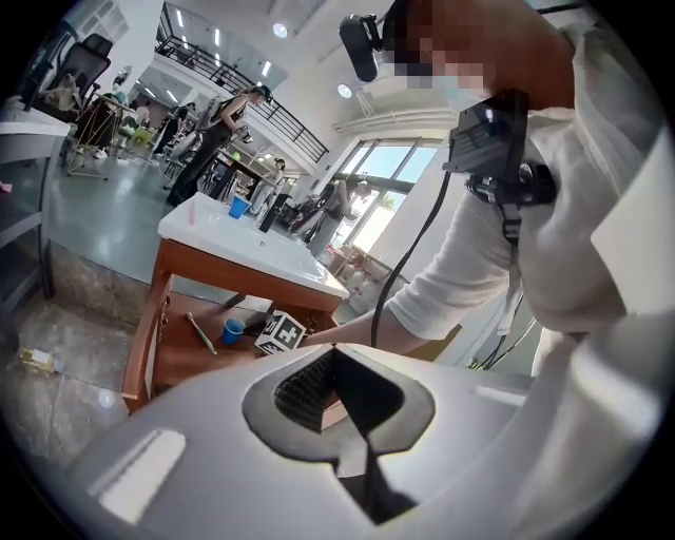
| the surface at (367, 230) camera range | 3.72 meters |
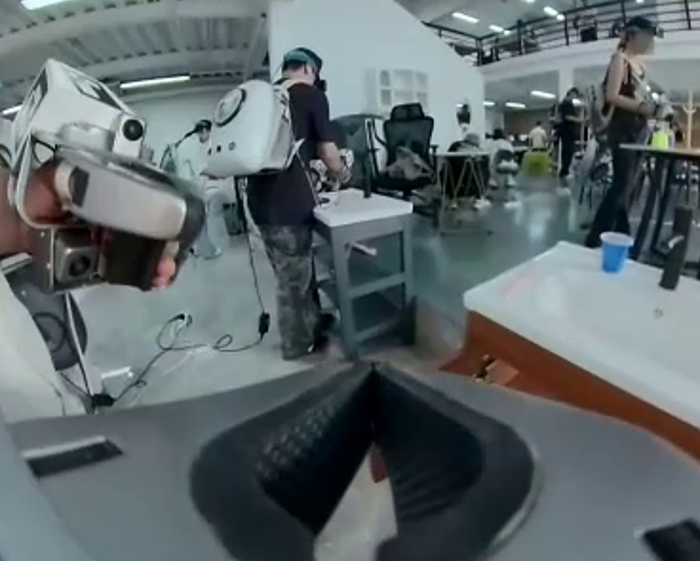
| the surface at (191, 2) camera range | 1.98 meters |
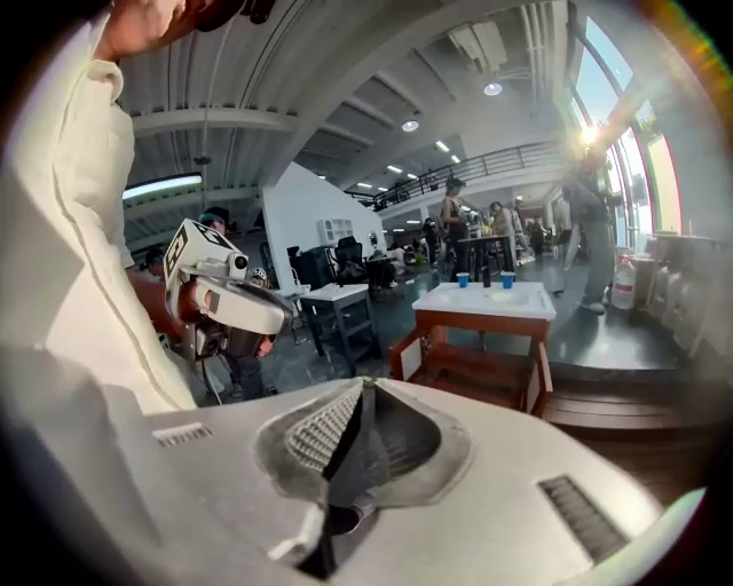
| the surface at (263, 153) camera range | 1.92 meters |
